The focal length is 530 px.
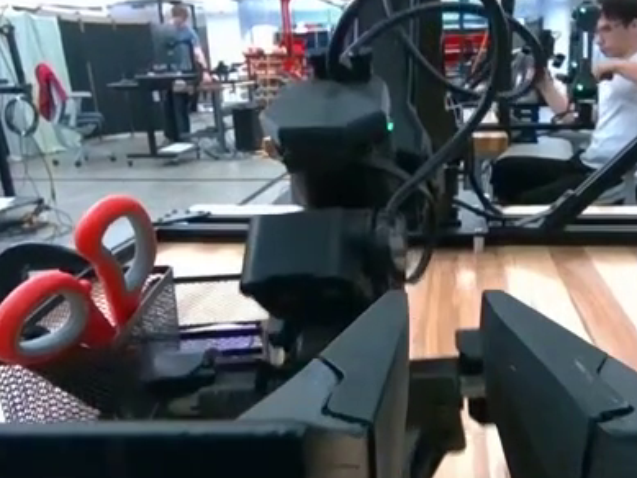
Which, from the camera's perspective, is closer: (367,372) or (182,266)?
(367,372)

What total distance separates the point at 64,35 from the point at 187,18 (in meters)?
1.050

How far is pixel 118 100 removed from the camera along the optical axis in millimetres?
5174

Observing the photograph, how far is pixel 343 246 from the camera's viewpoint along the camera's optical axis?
214 mm

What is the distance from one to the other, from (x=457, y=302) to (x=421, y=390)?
268 millimetres

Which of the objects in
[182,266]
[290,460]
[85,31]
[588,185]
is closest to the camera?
[290,460]

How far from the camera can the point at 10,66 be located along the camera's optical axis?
403.5 centimetres

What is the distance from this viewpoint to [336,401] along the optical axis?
63 millimetres

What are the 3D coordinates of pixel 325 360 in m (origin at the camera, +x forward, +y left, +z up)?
(0.074, -0.001, -0.017)

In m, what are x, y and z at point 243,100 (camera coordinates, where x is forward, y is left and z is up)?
(5.190, 0.696, 1.322)

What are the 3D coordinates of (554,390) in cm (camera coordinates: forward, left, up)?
(6.5, -3.0, -2.0)

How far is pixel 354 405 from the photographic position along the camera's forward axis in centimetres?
6.2

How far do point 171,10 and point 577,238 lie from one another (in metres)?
5.120

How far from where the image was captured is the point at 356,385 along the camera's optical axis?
0.067 metres

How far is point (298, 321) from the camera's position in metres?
0.245

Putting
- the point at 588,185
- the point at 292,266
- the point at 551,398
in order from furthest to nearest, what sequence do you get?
the point at 588,185 > the point at 292,266 > the point at 551,398

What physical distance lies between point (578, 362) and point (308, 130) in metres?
0.166

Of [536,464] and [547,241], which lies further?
[547,241]

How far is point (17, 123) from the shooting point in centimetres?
406.6

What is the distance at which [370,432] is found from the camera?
0.057m

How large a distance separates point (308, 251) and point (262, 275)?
0.021 m

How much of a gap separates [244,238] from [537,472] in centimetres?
64.6

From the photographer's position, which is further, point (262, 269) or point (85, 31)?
point (85, 31)
